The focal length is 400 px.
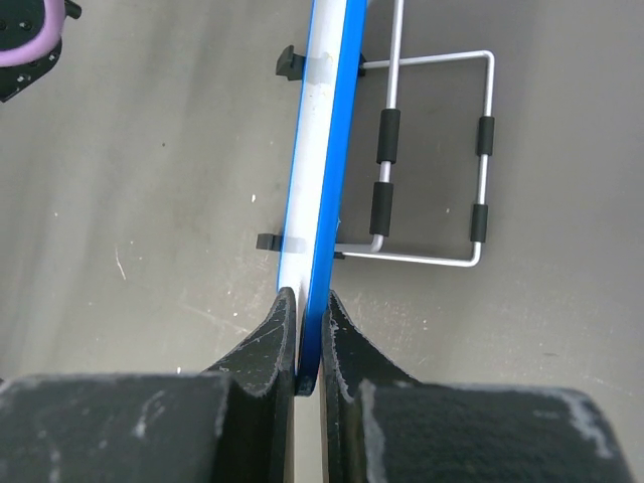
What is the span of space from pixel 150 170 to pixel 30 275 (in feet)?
0.73

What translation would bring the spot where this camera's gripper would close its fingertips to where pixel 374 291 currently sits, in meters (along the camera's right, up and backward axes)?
(0.045, -0.016, -0.160)

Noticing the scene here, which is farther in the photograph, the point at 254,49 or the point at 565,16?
the point at 254,49

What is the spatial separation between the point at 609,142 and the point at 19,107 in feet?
2.03

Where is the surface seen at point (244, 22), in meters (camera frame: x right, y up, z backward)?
(-0.072, 0.205, -0.360)

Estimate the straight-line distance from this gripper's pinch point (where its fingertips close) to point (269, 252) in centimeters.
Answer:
20.2

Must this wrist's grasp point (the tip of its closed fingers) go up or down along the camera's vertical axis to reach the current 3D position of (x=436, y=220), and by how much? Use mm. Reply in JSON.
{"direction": "up", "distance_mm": 38}

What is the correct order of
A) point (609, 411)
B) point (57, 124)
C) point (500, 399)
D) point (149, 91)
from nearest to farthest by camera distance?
point (500, 399)
point (609, 411)
point (149, 91)
point (57, 124)

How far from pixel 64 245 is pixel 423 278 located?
1.328ft

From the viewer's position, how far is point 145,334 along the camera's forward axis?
0.40 meters

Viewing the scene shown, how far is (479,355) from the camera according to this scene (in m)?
0.28

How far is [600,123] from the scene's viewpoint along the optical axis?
0.827 feet

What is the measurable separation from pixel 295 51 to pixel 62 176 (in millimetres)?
314

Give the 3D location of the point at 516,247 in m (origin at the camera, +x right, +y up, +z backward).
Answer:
(0.134, -0.001, -0.270)

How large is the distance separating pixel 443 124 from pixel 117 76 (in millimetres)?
350

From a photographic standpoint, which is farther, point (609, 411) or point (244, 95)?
point (244, 95)

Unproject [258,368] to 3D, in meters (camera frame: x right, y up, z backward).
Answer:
(-0.013, -0.025, -0.079)

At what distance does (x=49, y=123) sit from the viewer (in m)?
0.46

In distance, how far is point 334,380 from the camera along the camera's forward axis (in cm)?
7.3

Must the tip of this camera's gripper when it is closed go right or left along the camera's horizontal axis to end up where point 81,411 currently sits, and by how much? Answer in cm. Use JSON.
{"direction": "left", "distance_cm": 1.6}

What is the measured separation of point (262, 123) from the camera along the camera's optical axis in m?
0.35

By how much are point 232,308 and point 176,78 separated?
0.768 feet

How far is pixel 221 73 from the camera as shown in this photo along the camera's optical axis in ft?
1.21

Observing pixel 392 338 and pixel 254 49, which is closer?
pixel 392 338

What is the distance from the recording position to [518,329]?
0.27 metres

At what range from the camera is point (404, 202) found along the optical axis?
300mm

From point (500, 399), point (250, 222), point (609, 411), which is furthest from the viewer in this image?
point (250, 222)
